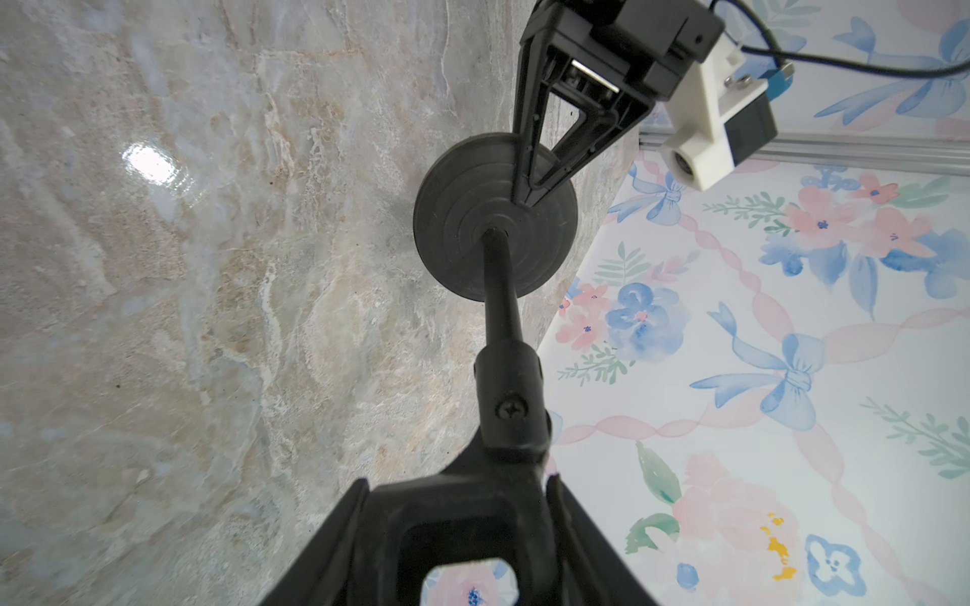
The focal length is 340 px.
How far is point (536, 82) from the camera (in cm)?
17.1
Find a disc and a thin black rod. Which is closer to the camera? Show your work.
Disc: pixel (463, 203), depth: about 21.8 cm
Thin black rod: pixel (503, 304), depth: about 16.0 cm
Comparison: 16.0 < 21.8
Closer to the camera: thin black rod
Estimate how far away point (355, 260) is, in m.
0.293
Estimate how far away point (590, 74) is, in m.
0.166
